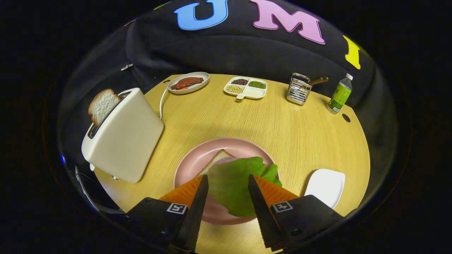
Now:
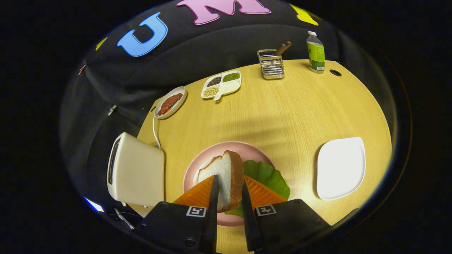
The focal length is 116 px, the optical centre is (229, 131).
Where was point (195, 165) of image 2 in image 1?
[198, 150]
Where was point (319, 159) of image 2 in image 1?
[309, 180]
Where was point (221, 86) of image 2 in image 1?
[246, 89]
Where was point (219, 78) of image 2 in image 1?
[246, 81]
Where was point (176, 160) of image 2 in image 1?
[174, 139]
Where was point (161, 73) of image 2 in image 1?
[195, 52]
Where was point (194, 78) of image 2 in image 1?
[221, 71]
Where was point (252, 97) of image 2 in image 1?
[272, 110]
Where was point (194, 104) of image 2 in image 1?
[213, 93]
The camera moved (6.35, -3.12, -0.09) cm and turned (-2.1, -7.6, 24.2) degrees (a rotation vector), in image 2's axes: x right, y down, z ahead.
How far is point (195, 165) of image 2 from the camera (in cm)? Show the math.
In image 1: (198, 150)
Lens distortion: too large to triangulate
Depth by eye ≈ 24.2 cm
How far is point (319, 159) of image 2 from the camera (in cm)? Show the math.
In image 1: (309, 180)
Lens distortion: too large to triangulate
Depth by eye ≈ 16.5 cm
